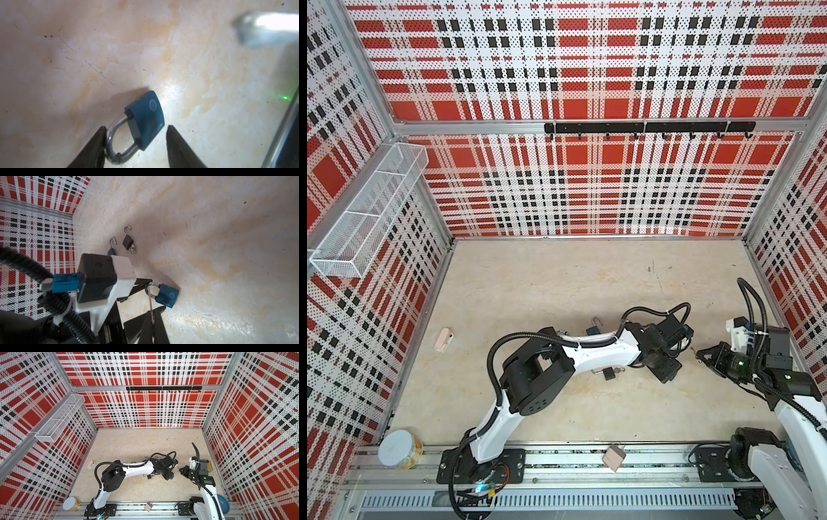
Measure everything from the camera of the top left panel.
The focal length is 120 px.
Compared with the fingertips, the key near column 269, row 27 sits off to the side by 6.9 in to the right.
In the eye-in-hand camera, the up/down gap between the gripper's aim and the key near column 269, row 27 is 2.5 in up.
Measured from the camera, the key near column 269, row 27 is 5.9 in away.
